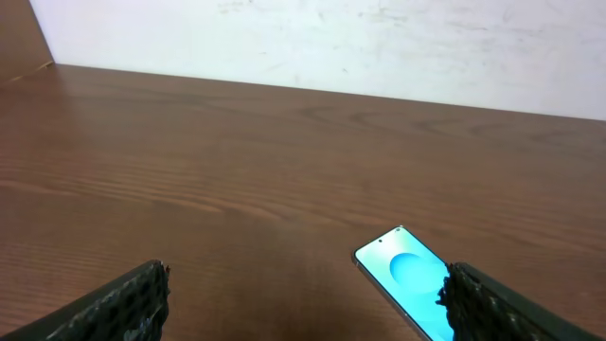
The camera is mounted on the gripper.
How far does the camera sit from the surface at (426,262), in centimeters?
28.1 centimeters
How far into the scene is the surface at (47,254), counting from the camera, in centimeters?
26.4 centimeters
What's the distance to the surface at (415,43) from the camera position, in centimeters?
54.1 centimeters
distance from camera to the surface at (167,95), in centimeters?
52.9 centimeters
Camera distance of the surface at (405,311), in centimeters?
24.3 centimeters
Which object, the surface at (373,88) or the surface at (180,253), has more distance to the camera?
The surface at (373,88)
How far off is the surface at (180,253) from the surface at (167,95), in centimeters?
34.9 centimeters
